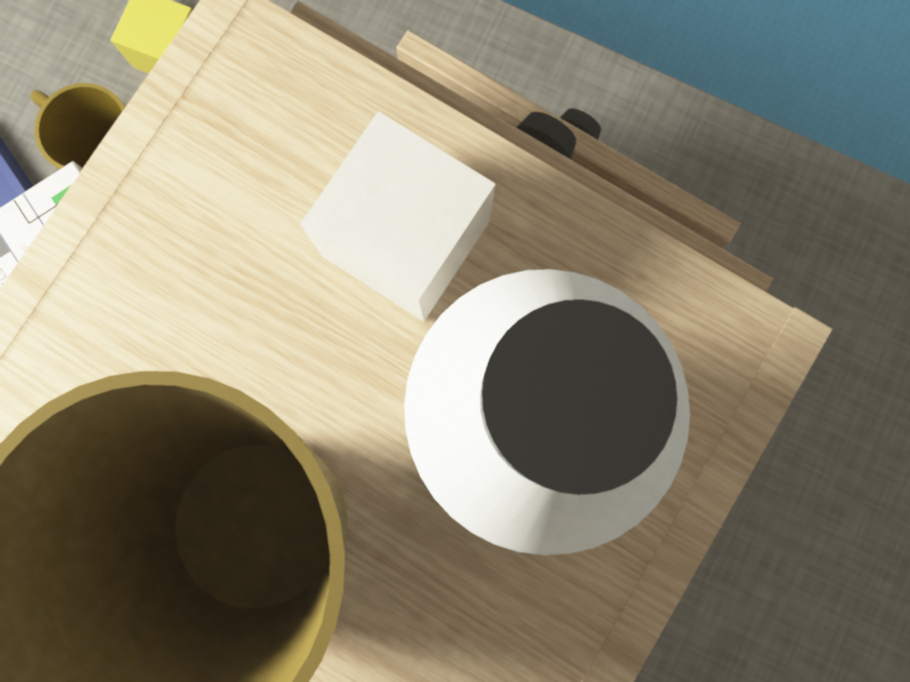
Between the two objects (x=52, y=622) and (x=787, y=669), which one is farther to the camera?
(x=787, y=669)

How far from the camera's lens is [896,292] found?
676 mm

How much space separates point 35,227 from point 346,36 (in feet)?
0.802

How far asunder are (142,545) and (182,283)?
87mm

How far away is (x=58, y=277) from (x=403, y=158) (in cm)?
12.9

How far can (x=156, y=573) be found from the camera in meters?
0.246

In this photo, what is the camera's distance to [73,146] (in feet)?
2.073

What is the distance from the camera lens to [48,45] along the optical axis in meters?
0.704

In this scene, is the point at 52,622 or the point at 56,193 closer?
the point at 52,622

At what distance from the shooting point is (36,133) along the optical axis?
1.902 ft

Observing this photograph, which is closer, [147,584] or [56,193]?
[147,584]

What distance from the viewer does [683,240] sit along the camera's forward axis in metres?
0.297

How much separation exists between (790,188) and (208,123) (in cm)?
54.4

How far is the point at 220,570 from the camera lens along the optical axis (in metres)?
0.263

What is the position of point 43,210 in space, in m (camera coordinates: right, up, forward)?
(-0.226, 0.072, 0.454)

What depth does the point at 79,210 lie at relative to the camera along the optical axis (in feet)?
0.925

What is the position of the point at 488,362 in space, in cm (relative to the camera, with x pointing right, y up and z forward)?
(0.5, -0.3, 12.7)

